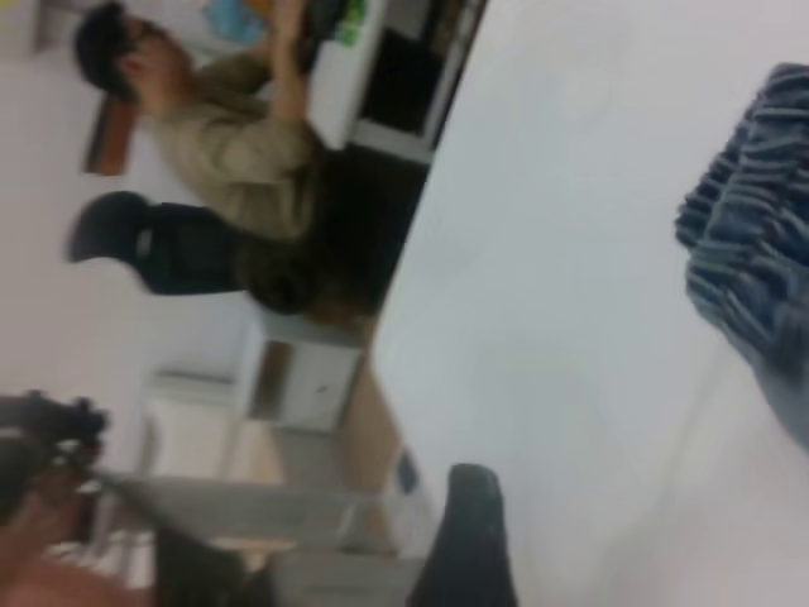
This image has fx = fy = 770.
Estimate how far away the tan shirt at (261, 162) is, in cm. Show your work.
Physical size ≈ 34.9 cm
Edges: (200, 101), (314, 215)
Size in pixels = √((314 - 200)² + (215 - 101)²) = 161 px
Distance = focal length · physical size / size in pixels = 770 · 34.9 / 161 = 166.9 cm
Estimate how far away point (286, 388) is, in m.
2.713
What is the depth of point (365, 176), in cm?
176.3
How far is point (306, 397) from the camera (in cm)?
274.6
